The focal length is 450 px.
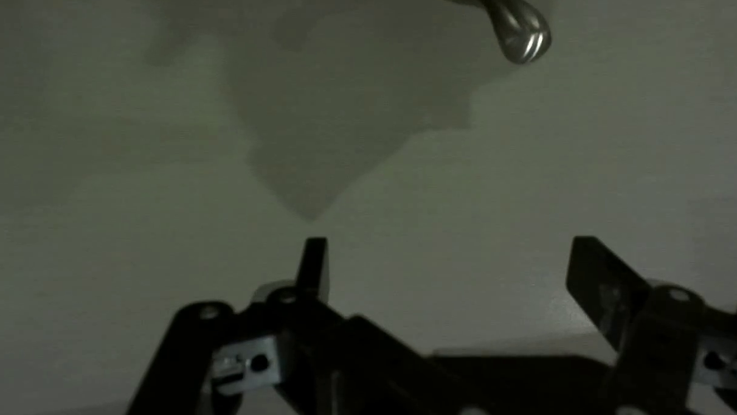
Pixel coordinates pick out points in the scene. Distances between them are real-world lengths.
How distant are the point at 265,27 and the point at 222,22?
3.3cm

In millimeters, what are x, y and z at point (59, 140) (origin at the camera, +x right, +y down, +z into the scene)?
(-239, -51, 344)

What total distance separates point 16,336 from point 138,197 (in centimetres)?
14.1

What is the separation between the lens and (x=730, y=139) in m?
0.41

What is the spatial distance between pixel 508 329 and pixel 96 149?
1.211 ft

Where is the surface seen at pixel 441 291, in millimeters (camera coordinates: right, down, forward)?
(62, 72, 382)

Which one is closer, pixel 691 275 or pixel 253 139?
pixel 253 139

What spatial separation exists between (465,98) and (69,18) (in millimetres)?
317

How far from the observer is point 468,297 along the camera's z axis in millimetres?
384

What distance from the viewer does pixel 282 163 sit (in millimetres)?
367

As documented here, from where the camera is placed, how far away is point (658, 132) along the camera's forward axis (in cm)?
40.0

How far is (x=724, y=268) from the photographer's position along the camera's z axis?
15.97 inches

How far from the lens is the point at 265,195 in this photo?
0.37 m

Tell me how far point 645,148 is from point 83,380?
20.10 inches

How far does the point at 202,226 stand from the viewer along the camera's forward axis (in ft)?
1.19

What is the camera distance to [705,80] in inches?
16.03

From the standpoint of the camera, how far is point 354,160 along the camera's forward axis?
0.37 m

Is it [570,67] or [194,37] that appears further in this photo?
[570,67]

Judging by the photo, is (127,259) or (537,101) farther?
(537,101)

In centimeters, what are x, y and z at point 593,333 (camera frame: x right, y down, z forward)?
(19.9, 11.2, 39.4)

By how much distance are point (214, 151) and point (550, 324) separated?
0.32m
